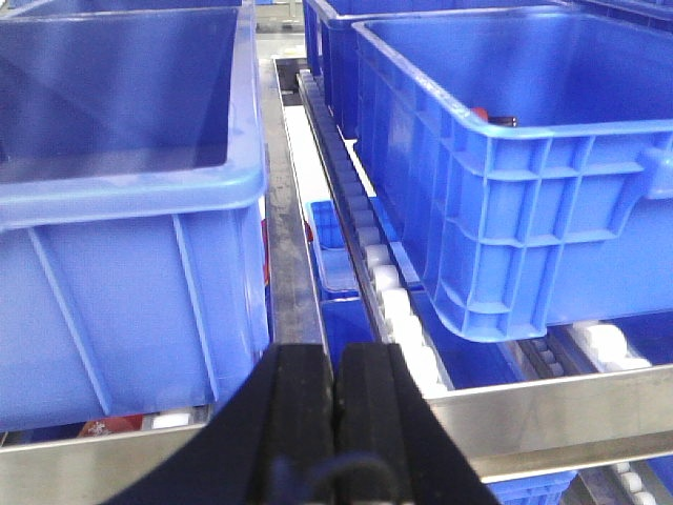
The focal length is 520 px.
How far from the camera would you say pixel 475,154 is? Use m.
0.321 meters

How far from the camera would you say pixel 381,54 is? Use m.
0.495 meters

How far from the camera would you say pixel 178,337 is? Use m.
0.295 meters

How far from the camera would you say pixel 383,259 is? Use m.
0.487 meters

How far from the camera would you say pixel 515,405 is? Use m.
0.327 meters

